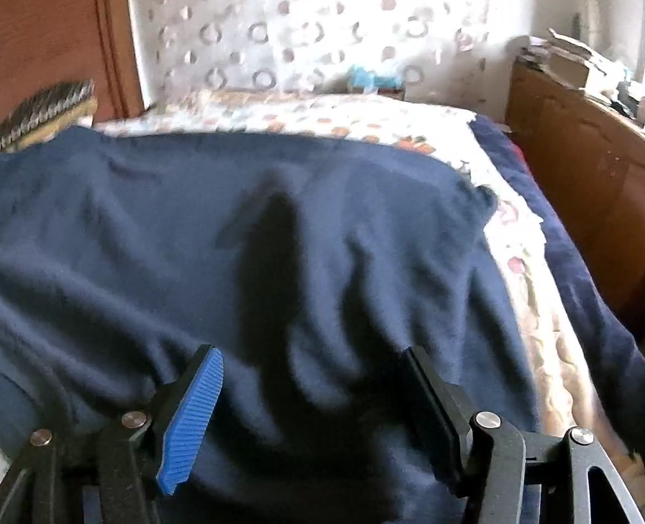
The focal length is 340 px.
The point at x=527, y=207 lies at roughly 81.4 centimeters from the camera.
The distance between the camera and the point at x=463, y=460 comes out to 6.6 centimeters.
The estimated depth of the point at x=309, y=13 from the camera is 165.1 centimeters.
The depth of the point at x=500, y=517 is 4.5 centimeters.
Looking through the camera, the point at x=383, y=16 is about 163.0 centimeters away.
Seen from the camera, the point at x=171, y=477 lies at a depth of 6.4 centimeters.
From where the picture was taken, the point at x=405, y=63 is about 179.9 centimeters away.
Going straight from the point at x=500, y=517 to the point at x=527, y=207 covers 94.7 centimeters.
